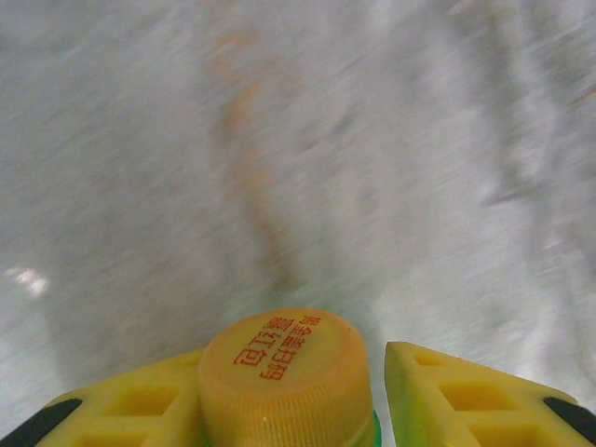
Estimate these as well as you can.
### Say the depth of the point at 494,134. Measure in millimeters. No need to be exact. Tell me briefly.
Depth: 108 mm.

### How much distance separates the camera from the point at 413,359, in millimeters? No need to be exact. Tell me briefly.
Approximately 77 mm.

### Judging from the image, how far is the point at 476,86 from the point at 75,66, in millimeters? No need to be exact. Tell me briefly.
Looks like 98 mm.

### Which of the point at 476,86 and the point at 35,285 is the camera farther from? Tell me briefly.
Probably the point at 476,86.

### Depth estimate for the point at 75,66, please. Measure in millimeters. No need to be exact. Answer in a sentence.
It's 70 mm away.

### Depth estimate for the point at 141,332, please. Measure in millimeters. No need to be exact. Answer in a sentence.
It's about 86 mm away.

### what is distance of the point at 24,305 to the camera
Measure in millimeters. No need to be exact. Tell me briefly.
Somewhere near 77 mm.

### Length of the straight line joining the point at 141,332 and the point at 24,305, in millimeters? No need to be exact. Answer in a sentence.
I'd say 24 mm.

